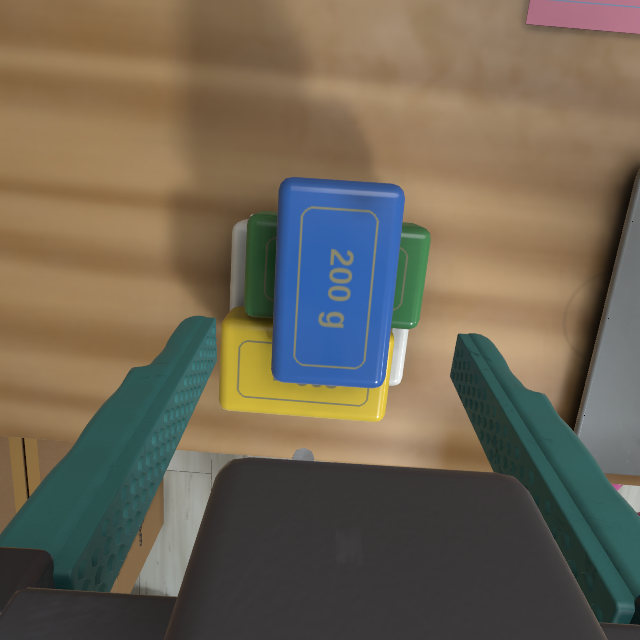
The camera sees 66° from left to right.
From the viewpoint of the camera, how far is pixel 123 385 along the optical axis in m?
0.121

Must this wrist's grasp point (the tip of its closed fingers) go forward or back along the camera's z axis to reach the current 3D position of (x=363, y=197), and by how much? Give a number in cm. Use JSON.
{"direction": "forward", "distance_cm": 4.0}

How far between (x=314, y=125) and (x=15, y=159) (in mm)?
192

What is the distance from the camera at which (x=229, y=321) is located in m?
0.263

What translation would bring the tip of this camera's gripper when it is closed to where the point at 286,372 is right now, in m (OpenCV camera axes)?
(-0.021, 0.015, 0.061)

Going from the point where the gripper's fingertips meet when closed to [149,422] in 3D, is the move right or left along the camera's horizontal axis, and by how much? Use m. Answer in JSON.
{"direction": "left", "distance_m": 0.043}

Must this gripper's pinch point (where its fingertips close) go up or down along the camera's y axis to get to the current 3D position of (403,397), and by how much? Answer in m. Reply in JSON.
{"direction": "down", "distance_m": 0.047}

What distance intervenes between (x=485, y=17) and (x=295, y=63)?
11.5cm

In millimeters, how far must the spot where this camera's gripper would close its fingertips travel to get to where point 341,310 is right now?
55

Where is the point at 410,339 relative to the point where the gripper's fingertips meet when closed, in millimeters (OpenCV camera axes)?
(58, 4, 176)

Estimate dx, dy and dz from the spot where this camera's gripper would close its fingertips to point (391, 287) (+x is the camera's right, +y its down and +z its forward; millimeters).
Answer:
(27, -24, 51)

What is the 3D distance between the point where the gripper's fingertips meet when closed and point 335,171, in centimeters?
17.9

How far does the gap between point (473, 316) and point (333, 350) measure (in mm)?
151

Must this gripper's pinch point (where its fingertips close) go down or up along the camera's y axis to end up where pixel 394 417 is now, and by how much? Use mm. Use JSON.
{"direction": "down", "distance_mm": 62}

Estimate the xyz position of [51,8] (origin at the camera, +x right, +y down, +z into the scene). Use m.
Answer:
(-0.159, -0.184, 0.292)

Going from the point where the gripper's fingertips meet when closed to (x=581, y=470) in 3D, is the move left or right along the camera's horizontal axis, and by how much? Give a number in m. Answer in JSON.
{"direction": "right", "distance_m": 0.048}

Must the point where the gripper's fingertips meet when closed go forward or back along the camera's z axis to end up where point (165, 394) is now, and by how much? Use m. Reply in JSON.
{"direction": "back", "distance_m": 0.050}

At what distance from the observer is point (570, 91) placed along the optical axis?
30.0cm

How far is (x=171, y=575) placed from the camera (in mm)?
1351

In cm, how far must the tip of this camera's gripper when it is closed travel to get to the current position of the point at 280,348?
6.3
